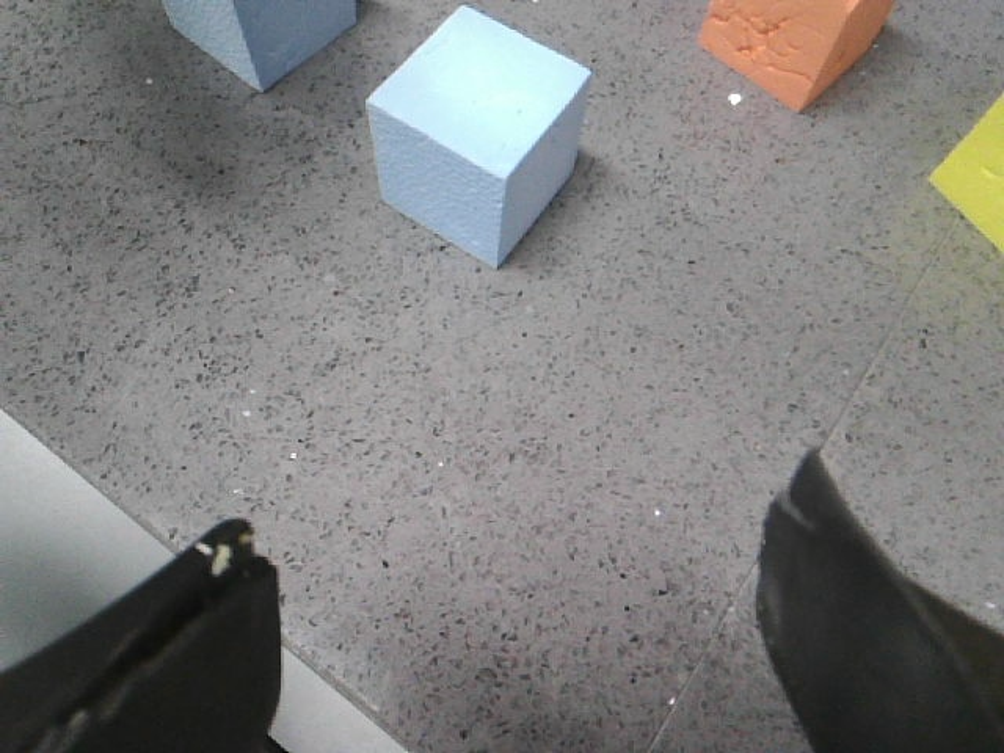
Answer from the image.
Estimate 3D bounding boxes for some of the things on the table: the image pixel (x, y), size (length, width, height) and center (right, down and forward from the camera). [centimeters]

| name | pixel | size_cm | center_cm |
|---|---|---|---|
| light blue cube | [477, 130] | [6.1, 6.1, 6.0] | [-0.8, -8.8, 29.8] |

